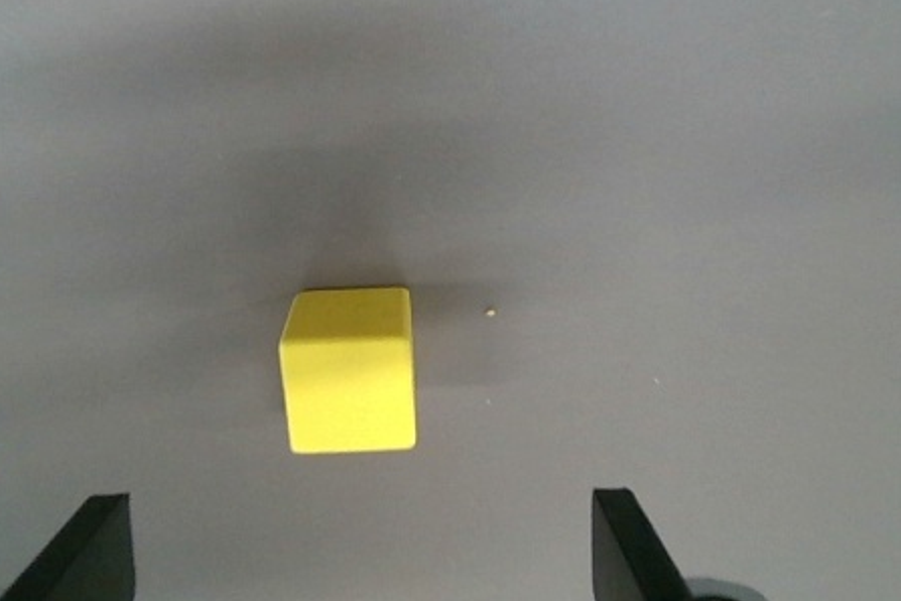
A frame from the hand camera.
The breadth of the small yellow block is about 0.049 m.
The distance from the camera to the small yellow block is 0.295 m.
